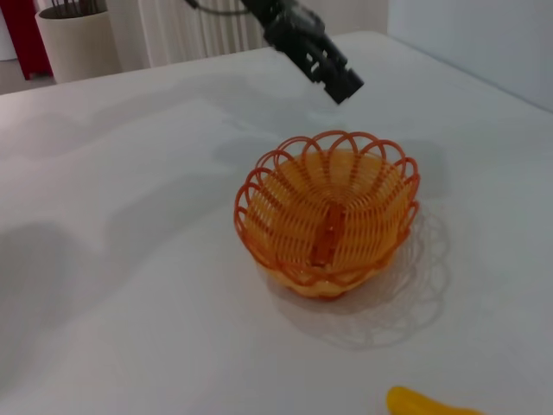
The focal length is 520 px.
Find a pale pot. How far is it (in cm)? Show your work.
Position in the image: (79, 39)
Opposite edges: (44, 46), (112, 30)
Apparent span = sqrt((112 - 44)**2 + (46 - 30)**2) = 70 px
Physical span ~ 21.3 cm
Depth = focal length * physical span / apparent span = 520 * 21.3 / 70 = 158.2 cm
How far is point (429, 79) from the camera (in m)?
0.650
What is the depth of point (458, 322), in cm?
31.8
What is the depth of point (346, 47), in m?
0.787
